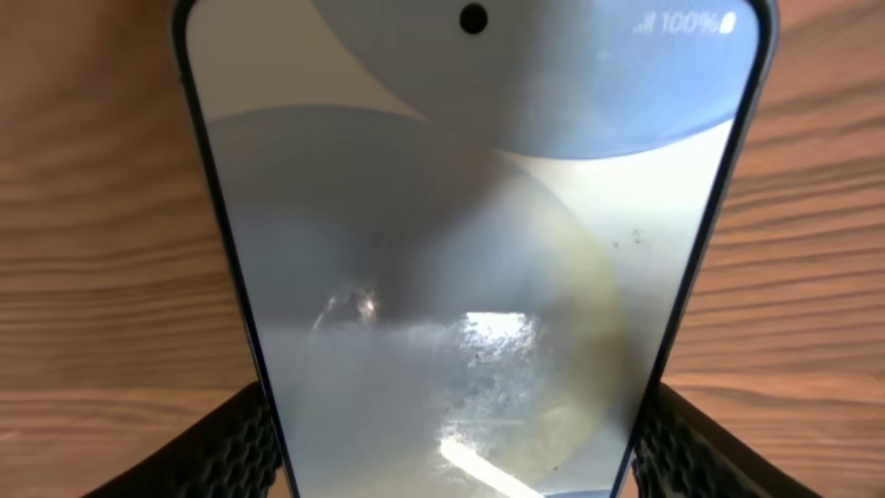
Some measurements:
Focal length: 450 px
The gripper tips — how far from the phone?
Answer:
roughly 0.058 meters
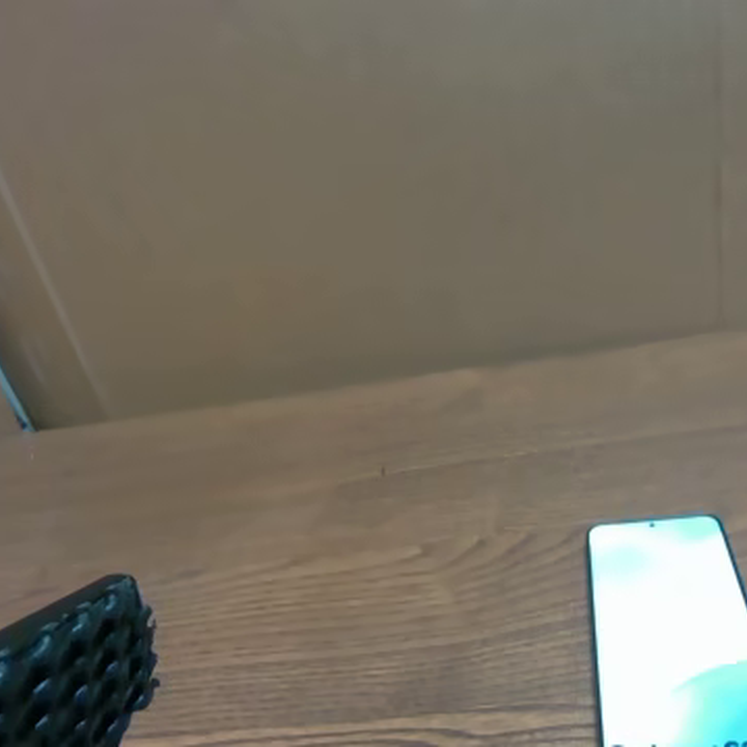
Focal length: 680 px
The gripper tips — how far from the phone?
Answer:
roughly 0.236 meters
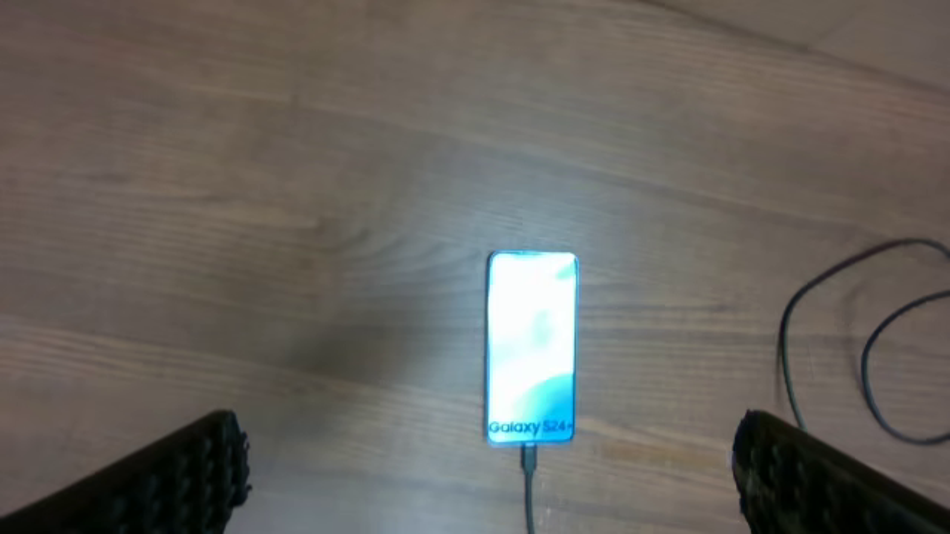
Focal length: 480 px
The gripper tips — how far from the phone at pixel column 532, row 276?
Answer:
roughly 0.311 meters
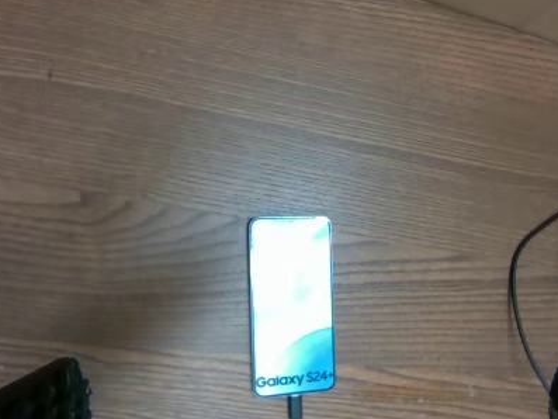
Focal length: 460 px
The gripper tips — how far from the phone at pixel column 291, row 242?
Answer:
roughly 0.316 meters
